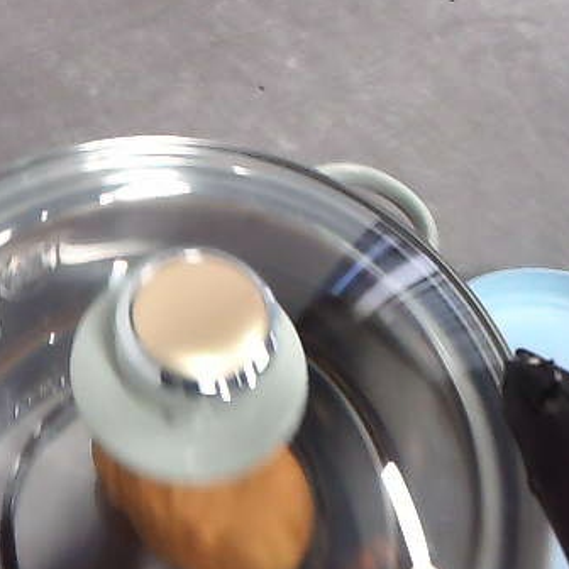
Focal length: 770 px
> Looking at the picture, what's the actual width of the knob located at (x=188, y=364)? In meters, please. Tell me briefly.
0.066 m wide.
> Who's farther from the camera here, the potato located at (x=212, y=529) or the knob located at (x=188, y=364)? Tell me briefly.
Looks like the potato.
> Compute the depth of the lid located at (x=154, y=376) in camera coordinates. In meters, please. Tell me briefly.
Estimated at 0.210 m.
